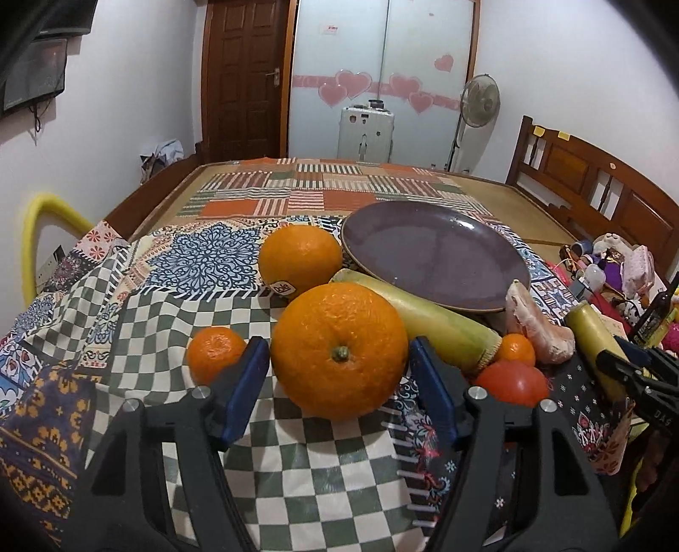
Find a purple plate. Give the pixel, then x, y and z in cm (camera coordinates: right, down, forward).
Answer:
(433, 255), at (9.2, -1.9, 24.8)

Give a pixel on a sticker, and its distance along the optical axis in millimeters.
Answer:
(283, 288), 173 millimeters

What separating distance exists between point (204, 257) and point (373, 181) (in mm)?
901

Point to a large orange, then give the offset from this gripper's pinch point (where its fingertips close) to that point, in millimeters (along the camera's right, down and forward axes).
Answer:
(340, 348), offset (0, -6, -32)

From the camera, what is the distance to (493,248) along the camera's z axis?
25.8 cm

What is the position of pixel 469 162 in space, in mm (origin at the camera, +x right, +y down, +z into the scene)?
(1098, -950, 1878)

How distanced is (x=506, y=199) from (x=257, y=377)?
4.759 ft

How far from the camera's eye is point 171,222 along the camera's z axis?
65.5 centimetres

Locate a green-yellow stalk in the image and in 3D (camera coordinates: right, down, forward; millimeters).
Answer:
[429,323], at (51, 28, 141)

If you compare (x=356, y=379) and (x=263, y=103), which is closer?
(x=356, y=379)

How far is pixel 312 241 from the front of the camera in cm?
17.8

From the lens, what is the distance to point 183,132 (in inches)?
73.85

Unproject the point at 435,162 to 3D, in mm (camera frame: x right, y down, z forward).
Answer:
(842, -996, 2070)

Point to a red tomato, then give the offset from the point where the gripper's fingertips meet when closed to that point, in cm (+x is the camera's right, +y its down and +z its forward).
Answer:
(512, 382), offset (8.2, 1.7, -3.3)

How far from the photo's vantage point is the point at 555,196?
1055 millimetres

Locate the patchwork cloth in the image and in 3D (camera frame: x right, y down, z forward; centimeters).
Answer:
[340,187], at (-0.2, -31.7, 91.5)

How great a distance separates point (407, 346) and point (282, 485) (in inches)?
3.57

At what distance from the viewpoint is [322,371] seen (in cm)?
9.6

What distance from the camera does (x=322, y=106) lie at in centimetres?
172.3

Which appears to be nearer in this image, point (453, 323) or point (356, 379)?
point (356, 379)

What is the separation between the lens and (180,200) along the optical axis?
0.776 meters

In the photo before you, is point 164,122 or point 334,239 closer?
point 334,239

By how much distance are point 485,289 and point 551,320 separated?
90mm
